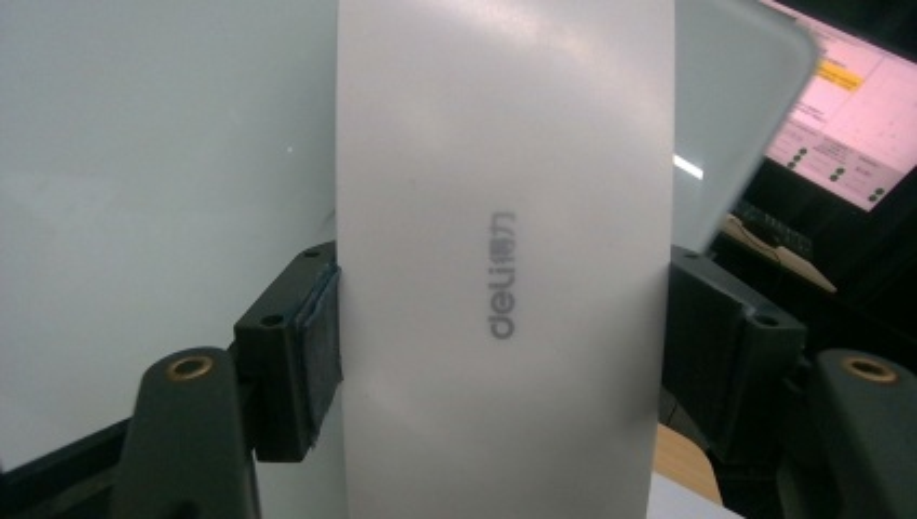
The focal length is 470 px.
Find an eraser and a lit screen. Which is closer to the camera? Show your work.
Eraser: at (502, 195), depth ≈ 8.7 cm
Lit screen: at (853, 120), depth ≈ 132.9 cm
Compare the depths: 8.7 < 132.9
Closer to the camera: eraser
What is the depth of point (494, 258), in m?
0.09
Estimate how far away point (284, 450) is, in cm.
7.2
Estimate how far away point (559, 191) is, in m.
0.09
